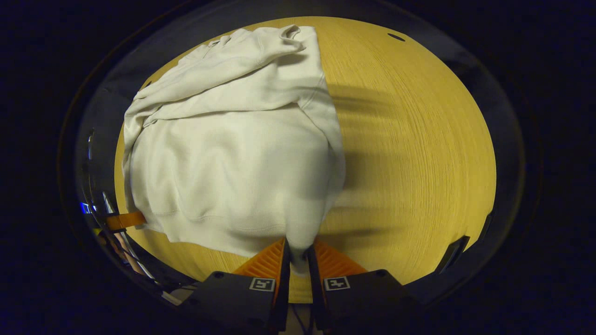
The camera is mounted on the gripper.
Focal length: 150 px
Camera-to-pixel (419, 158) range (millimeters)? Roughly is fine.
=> 132 millimetres
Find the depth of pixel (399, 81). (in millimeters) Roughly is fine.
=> 142 millimetres
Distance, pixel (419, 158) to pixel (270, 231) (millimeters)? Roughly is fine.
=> 185 millimetres
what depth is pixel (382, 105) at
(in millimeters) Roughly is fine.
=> 142 millimetres
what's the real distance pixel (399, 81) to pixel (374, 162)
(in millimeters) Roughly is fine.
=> 156 millimetres
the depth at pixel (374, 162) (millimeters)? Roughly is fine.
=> 137 millimetres
